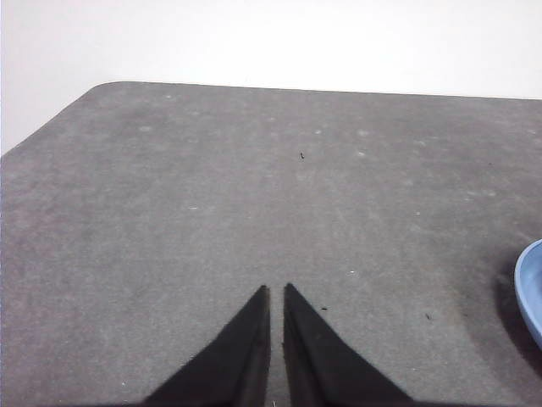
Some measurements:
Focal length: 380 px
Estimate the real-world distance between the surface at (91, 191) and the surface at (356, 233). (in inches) ~10.5in
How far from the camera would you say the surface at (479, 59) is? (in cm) ~70.1cm
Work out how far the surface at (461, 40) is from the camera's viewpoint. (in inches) ~26.8in
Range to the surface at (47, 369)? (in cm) ~22.8cm
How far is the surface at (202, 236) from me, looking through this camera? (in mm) ~340mm
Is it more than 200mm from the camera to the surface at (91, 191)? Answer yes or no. yes
